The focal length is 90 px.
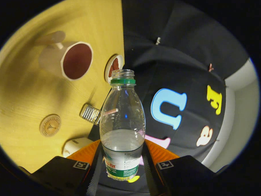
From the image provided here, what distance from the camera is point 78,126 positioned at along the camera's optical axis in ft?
1.364

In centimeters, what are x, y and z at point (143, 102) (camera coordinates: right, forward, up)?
(10.0, 70.4, -4.0)

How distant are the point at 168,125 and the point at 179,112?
0.161 m

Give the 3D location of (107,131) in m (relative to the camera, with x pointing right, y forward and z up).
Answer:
(-0.027, 0.100, -0.044)

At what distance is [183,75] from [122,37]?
673 millimetres

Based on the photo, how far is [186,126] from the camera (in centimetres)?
65.2

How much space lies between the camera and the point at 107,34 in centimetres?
34.8

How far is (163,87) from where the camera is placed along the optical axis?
2.453 feet

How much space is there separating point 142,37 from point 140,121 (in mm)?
979

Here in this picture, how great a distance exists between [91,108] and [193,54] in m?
1.101

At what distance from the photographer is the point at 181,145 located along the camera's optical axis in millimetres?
608

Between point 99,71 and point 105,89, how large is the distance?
170 millimetres

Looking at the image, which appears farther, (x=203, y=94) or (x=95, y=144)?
(x=203, y=94)

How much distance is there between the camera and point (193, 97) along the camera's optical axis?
0.728m

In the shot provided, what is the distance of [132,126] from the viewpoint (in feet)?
0.326

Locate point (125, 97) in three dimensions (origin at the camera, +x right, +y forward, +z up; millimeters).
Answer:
(-6, 105, 0)

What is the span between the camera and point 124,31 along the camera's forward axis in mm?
707

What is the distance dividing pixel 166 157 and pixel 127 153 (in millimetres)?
47

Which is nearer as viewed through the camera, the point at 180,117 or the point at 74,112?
the point at 74,112

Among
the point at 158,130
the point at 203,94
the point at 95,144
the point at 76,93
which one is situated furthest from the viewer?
the point at 203,94

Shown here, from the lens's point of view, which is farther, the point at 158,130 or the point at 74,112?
the point at 158,130

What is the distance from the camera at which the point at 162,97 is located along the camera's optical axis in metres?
0.719

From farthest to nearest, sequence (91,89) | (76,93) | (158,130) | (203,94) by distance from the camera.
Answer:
(203,94), (158,130), (91,89), (76,93)
